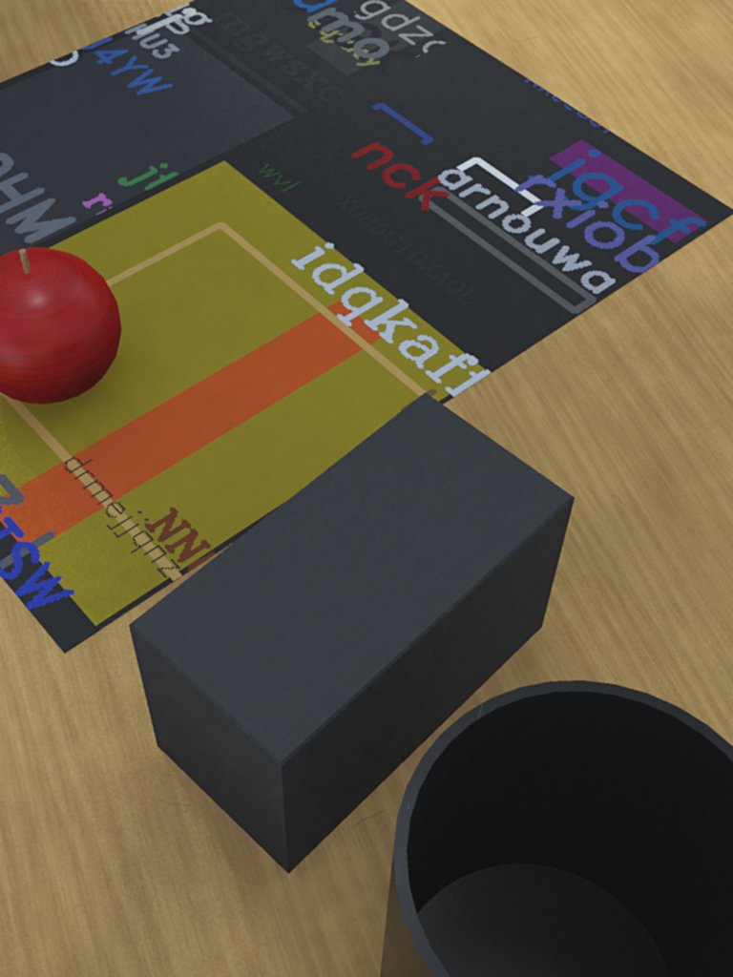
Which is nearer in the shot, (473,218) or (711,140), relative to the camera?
(473,218)

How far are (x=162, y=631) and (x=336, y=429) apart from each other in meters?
0.17

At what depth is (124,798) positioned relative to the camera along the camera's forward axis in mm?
410

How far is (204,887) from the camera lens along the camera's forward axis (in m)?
0.39

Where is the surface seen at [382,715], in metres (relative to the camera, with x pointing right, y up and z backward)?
(0.005, -0.067, -0.373)

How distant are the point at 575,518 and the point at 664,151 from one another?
0.785 feet

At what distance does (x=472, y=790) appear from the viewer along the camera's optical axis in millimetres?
338

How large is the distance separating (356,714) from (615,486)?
183 millimetres

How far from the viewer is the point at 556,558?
16.40 inches

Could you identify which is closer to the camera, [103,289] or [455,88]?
[103,289]

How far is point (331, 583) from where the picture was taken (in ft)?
1.21

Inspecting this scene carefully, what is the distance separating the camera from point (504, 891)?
389 mm

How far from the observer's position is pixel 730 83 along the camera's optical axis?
66.4cm

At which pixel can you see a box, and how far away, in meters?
(350, 624), 0.361 meters

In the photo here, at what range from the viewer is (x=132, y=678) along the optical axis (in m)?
0.44

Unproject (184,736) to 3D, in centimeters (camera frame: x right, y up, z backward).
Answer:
(-5.6, -7.6, -38.7)

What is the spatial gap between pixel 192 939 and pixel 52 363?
0.22m

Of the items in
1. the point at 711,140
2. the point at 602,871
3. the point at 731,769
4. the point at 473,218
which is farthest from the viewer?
the point at 711,140
